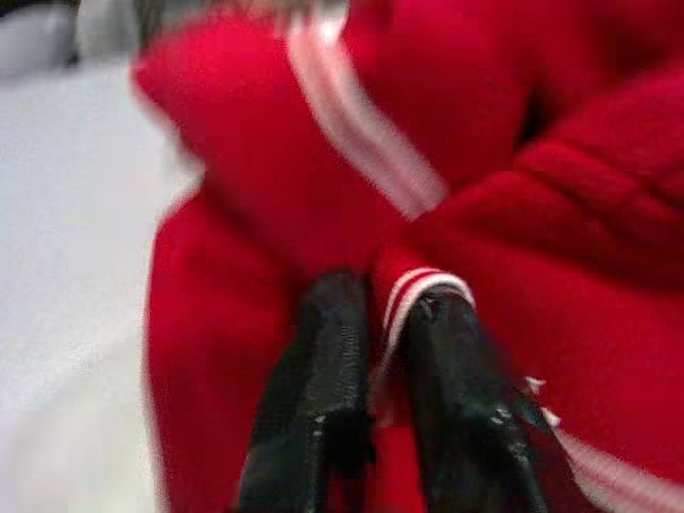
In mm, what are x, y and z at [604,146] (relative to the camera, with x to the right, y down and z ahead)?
(49, -21, 82)

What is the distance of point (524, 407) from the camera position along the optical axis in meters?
0.061

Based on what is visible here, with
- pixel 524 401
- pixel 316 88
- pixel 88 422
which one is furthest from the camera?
pixel 88 422

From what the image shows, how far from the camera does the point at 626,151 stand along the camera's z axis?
8.1 centimetres

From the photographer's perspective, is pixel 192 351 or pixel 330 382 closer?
pixel 330 382

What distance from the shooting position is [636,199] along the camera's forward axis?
8.1 centimetres

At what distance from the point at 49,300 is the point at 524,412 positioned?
246 mm

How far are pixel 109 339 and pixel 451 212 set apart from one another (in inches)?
7.11

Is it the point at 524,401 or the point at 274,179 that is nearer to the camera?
the point at 524,401

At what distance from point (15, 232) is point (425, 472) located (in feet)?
1.011

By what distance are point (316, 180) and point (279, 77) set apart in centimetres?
2.2

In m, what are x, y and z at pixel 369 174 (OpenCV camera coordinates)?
(0.005, -0.018, 0.094)

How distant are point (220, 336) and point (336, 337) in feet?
0.111

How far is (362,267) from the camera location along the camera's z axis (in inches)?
3.76

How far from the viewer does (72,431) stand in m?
0.175

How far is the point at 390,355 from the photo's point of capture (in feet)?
0.254

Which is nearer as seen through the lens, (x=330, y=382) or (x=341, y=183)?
(x=330, y=382)

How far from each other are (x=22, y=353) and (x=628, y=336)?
0.243 metres

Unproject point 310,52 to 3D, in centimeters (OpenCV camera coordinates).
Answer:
(-0.7, -4.2, 8.9)

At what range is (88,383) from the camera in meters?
0.190

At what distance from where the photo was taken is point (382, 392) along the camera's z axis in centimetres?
7.8

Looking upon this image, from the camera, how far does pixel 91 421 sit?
0.177 meters

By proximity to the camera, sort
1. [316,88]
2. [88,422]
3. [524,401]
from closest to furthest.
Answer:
[524,401] < [316,88] < [88,422]
